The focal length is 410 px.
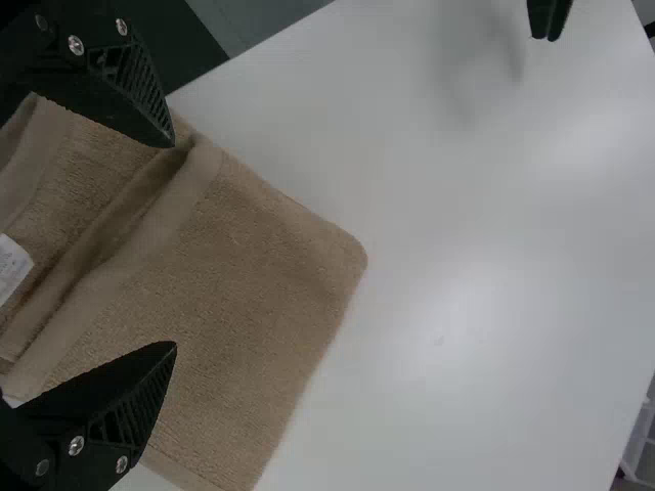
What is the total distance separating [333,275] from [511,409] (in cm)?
24.7

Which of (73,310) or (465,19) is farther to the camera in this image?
(465,19)

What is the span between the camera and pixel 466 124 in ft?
1.353

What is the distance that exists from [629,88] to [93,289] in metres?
0.720

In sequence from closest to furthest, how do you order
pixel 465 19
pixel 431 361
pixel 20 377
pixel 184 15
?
pixel 20 377 < pixel 431 361 < pixel 465 19 < pixel 184 15

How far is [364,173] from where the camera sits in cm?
34.5

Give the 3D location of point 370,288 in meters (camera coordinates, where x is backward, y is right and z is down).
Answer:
(-0.337, 0.032, 0.038)

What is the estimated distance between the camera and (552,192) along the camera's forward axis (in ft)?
1.551

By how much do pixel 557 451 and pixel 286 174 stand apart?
16.15 inches

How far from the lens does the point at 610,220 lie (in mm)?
529

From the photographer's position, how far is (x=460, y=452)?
365 mm

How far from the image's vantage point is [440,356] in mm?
366

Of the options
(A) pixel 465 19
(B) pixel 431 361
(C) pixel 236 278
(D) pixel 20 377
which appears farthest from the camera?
(A) pixel 465 19

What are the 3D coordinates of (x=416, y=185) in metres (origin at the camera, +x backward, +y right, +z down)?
(-0.372, 0.077, -0.053)

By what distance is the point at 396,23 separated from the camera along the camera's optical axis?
0.377 metres

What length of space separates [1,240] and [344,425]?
25.6 cm

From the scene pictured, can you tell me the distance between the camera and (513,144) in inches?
17.58

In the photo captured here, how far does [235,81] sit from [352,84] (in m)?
0.104

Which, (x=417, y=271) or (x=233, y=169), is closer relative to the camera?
(x=233, y=169)

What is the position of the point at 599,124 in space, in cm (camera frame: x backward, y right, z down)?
(-53.6, 35.9, -16.0)

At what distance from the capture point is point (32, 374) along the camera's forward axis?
21.4 cm

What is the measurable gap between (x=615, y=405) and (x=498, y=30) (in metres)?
0.470

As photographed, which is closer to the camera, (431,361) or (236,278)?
(236,278)
